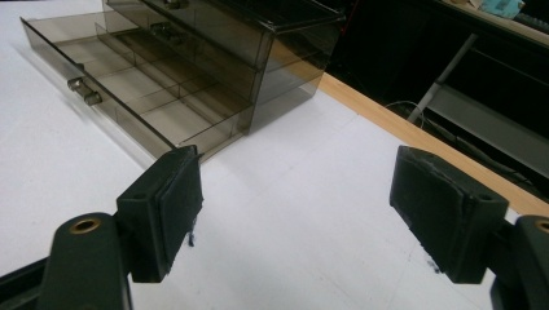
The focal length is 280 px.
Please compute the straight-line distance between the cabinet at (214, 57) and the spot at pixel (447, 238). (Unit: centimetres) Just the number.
22.9
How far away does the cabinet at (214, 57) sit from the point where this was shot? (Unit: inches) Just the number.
9.8
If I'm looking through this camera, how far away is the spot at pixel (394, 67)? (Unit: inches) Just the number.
59.0
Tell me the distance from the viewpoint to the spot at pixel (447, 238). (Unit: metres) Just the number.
0.077
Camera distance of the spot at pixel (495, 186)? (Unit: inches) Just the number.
13.7
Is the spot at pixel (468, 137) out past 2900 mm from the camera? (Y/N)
N
